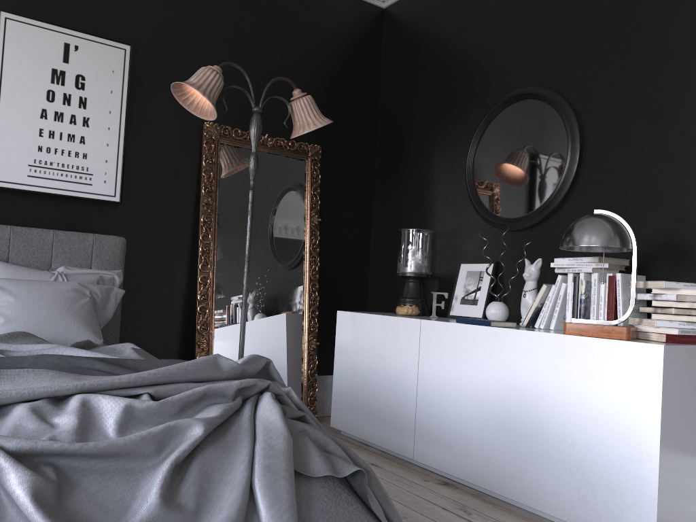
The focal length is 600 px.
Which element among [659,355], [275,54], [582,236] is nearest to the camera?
[659,355]

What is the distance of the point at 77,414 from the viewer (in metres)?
1.55

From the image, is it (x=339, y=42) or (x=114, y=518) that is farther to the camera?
(x=339, y=42)

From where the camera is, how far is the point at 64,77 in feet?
12.5

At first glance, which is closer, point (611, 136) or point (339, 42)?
point (611, 136)

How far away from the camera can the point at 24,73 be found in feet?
12.1

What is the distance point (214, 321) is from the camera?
4270mm

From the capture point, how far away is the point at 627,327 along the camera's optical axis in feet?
8.68

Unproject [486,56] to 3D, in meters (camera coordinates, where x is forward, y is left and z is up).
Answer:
(4.22, -0.97, 1.52)

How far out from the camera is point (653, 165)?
3.17 metres

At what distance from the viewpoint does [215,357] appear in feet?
6.67

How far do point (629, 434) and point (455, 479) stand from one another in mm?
1152

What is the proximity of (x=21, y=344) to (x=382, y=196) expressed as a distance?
318 centimetres

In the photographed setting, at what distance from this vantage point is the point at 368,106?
17.1 ft

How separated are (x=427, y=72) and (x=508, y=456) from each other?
3.05 m

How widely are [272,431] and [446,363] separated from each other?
1907 millimetres

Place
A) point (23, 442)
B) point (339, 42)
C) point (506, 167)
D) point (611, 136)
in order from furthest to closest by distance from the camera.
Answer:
point (339, 42)
point (506, 167)
point (611, 136)
point (23, 442)

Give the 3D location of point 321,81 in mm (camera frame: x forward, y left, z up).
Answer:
(4928, 220, 1569)

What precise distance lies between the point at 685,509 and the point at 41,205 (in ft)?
12.6

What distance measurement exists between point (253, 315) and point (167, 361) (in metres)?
2.26

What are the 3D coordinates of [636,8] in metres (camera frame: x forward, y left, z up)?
(3.31, -1.59, 1.45)

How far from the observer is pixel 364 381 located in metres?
4.05
